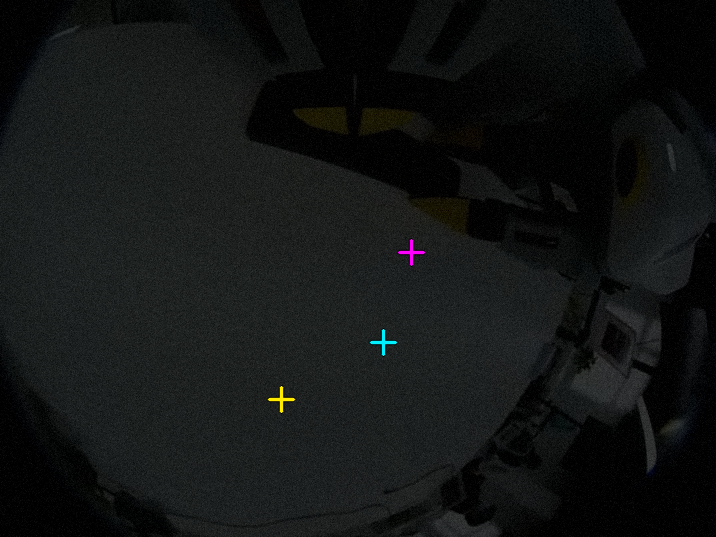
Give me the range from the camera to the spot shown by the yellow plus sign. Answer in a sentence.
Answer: I'd estimate 6.2 inches.
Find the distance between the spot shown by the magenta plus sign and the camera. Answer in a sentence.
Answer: The spot shown by the magenta plus sign sits about 6.9 inches away.
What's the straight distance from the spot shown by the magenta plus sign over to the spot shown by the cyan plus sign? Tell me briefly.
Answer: Close to 3.1 inches.
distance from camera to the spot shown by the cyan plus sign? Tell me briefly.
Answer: 7.3 inches or so.
